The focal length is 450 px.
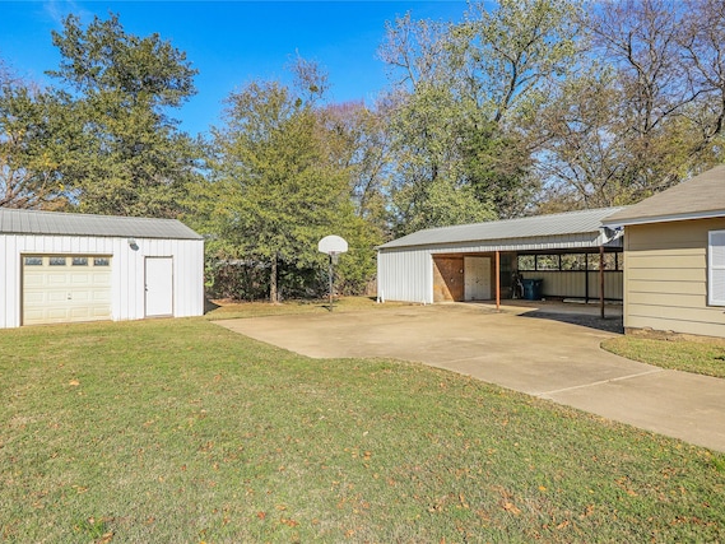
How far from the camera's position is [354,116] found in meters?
26.8

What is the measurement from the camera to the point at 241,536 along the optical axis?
7.64 feet

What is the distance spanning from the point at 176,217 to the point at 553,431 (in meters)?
20.2

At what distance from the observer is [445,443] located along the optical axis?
3.49m

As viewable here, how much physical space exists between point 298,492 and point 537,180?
23.6 metres

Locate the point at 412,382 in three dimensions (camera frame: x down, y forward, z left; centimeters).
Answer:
(132, 531, -59)

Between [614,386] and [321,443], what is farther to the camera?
[614,386]

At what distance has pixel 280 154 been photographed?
15.6 m

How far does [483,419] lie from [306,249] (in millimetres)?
12296

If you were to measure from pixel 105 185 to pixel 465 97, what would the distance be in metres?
18.0

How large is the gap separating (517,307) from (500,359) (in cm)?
952

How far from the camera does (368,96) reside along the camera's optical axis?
2743 cm

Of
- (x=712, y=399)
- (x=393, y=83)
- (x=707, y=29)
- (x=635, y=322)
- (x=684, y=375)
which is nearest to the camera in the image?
(x=712, y=399)

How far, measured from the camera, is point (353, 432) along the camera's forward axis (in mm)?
3730

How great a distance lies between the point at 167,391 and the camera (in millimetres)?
4843

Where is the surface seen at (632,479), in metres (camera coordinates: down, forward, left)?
(1.35, 2.95, -1.75)

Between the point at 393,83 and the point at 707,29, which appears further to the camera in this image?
the point at 393,83

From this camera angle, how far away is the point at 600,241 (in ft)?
36.6

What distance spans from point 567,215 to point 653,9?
1271 centimetres

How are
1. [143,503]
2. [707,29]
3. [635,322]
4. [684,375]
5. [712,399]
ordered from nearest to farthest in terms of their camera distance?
[143,503], [712,399], [684,375], [635,322], [707,29]

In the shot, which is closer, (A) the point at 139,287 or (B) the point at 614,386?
(B) the point at 614,386

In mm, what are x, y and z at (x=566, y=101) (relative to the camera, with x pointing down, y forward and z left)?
(-7891, 20891, -9401)

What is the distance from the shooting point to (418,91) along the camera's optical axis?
23412 millimetres
